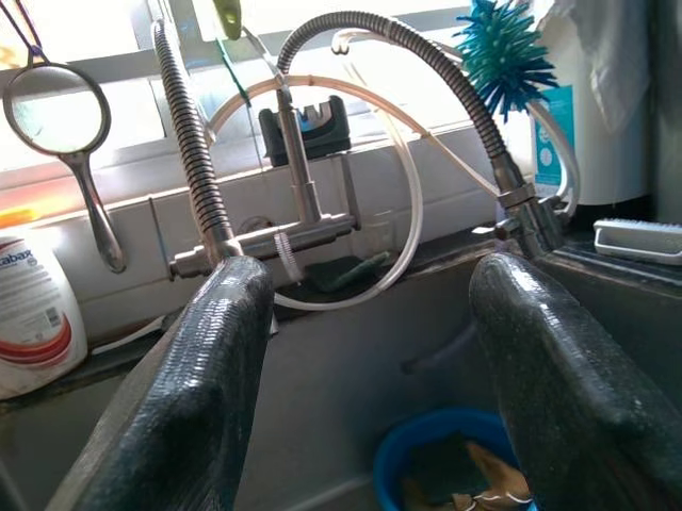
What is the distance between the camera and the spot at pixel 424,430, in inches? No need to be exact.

18

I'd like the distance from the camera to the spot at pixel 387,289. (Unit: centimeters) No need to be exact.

43

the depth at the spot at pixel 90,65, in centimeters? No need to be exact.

38

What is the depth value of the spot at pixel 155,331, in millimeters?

409

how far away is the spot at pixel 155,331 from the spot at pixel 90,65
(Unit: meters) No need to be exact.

0.25

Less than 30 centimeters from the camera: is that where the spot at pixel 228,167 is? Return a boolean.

False

